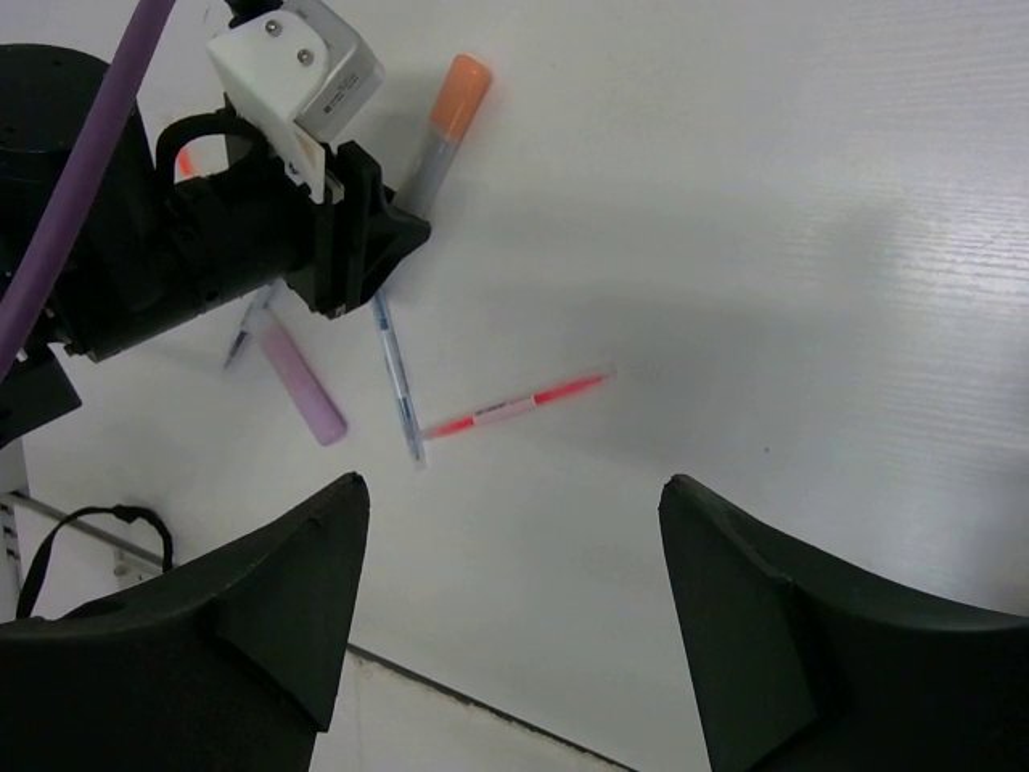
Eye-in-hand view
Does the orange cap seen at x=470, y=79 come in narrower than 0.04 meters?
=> Yes.
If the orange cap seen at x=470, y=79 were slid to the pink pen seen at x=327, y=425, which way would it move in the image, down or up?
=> down
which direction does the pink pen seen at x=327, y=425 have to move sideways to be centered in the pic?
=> right
